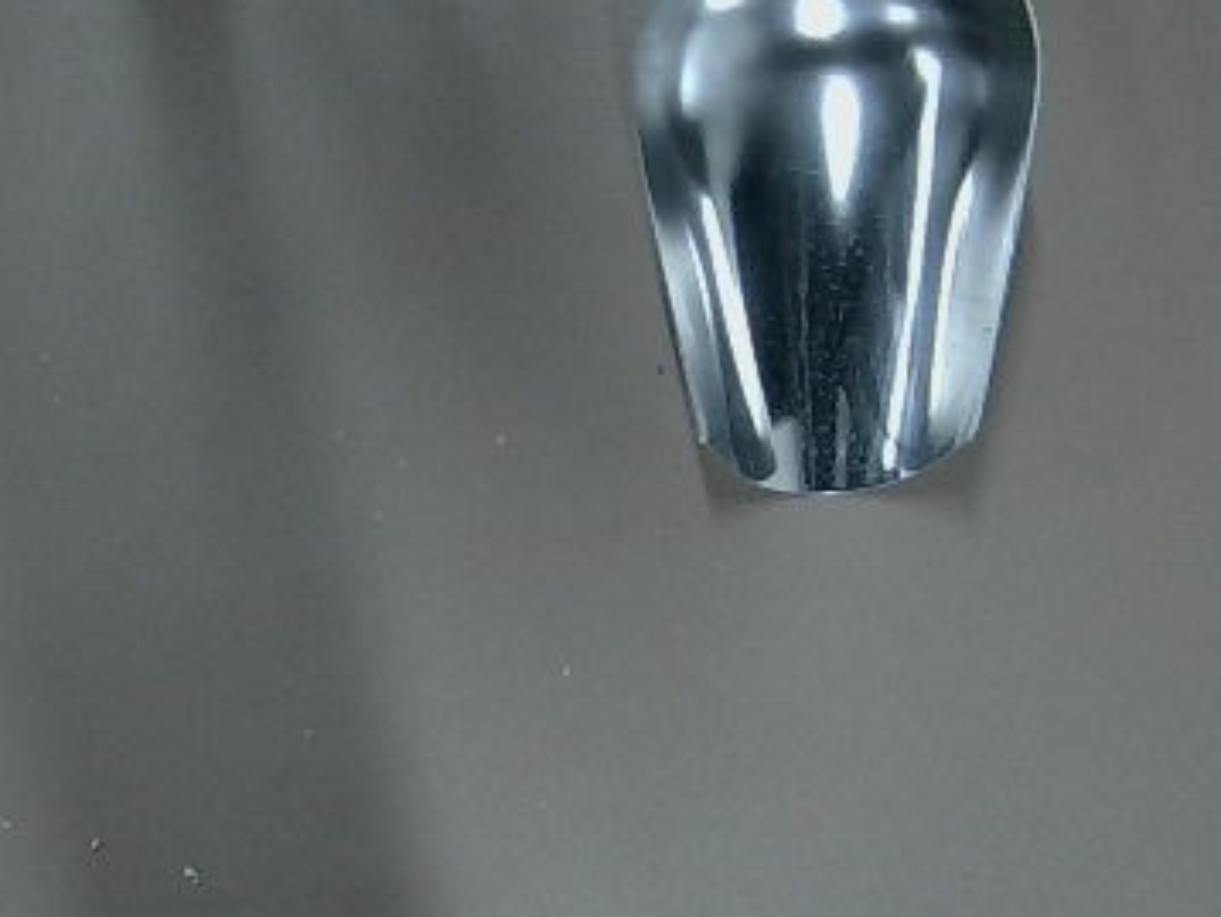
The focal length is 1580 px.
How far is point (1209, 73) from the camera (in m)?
0.410
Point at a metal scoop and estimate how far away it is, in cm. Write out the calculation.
Position in the image: (840, 63)
Opposite edges: (639, 105), (1035, 105)
Apparent span = 1035 - 639 = 396 px
Actual span: about 9.5 cm
Distance from the camera = focal length * actual span / apparent span = 1580 * 9.5 / 396 = 37.9 cm
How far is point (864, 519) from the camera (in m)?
0.412
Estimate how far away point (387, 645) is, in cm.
41.9
